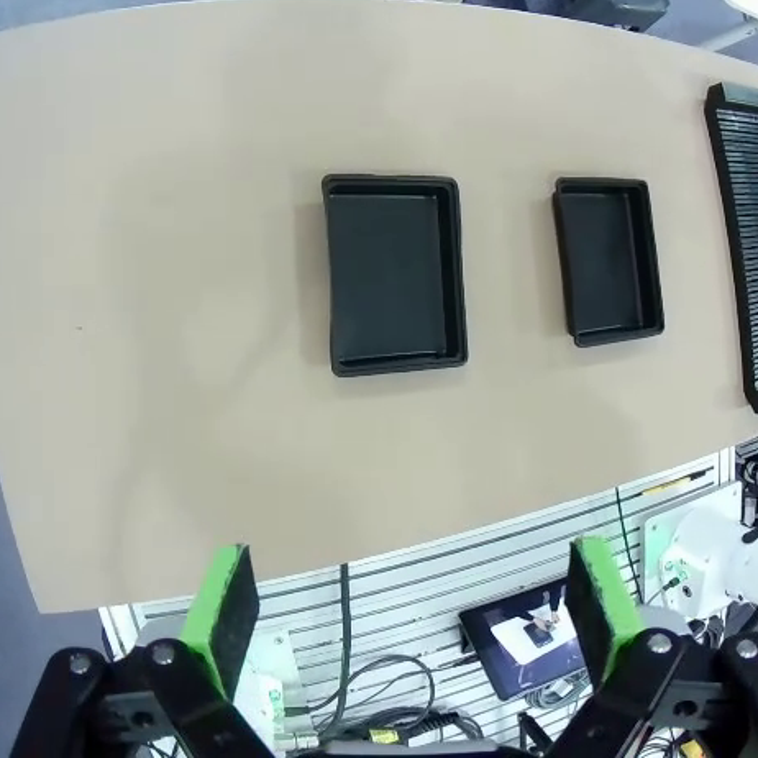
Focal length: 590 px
Query: How long is the black ESD tray at (394, 225) please in millimetres?
Result: I'd put the black ESD tray at (394, 225) at 191 mm.
Query: Let me know whether the black ESD tray at (394, 225) exceeds 250 mm in width.
Result: No
Query: How far away does the black ESD tray at (394, 225) sit from the point where this was shot in millimetres?
Result: Its depth is about 580 mm.
